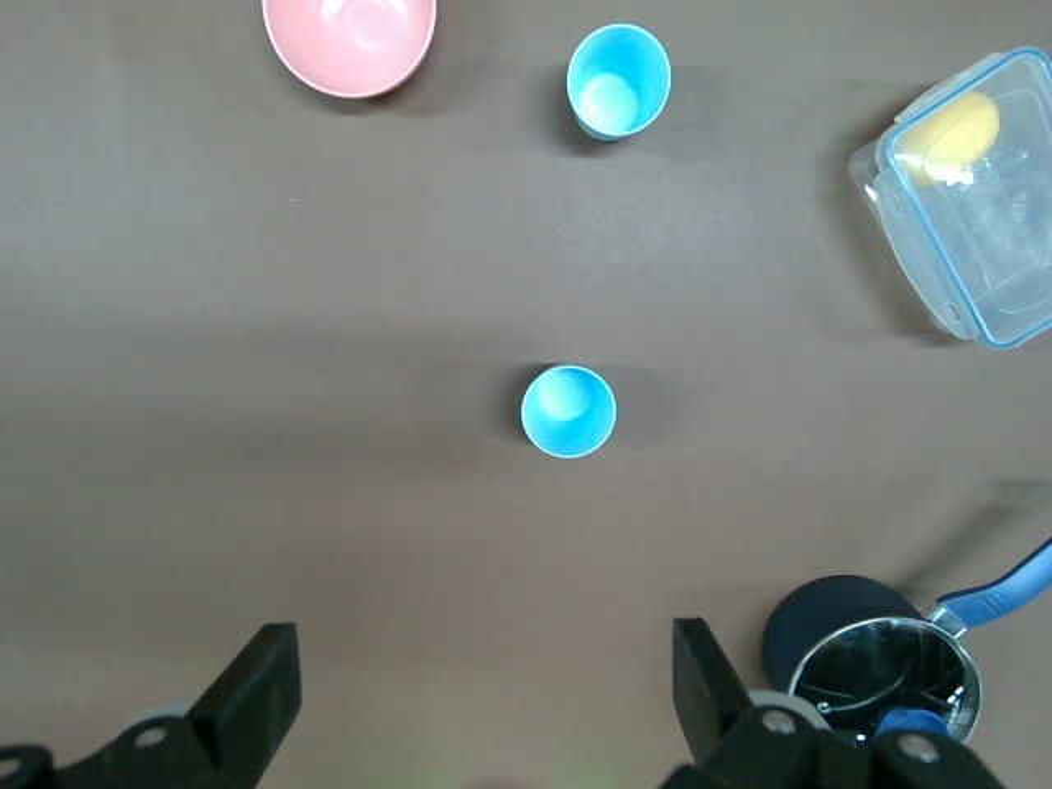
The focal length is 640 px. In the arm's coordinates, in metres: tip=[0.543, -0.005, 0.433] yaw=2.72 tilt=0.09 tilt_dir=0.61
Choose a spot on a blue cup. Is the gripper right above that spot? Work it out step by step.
Blue cup: pixel (567, 403)
Spot straight below the gripper: (536, 369)
Offset right in the image ~ 0.030 m
Offset up in the image ~ -0.033 m
Image right, in the arm's axes = (cos(yaw), sin(yaw)) = (cos(2.72), sin(2.72)) = (-0.912, 0.409)
Image up, in the arm's axes = (-sin(yaw), cos(yaw)) = (-0.409, -0.912)
Move = offset right * image right + offset up * image up = 0.030 * (-0.912, 0.409) + (-0.033) * (-0.409, -0.912) = (-0.014, 0.042) m
New position = tip + move = (0.543, -0.005) + (-0.014, 0.042) = (0.529, 0.037) m
Distance to move = sqrt((-0.014)**2 + 0.042**2) = 0.044 m
Lined up (within 0.02 m)? 0.044 >= 0.02, so no
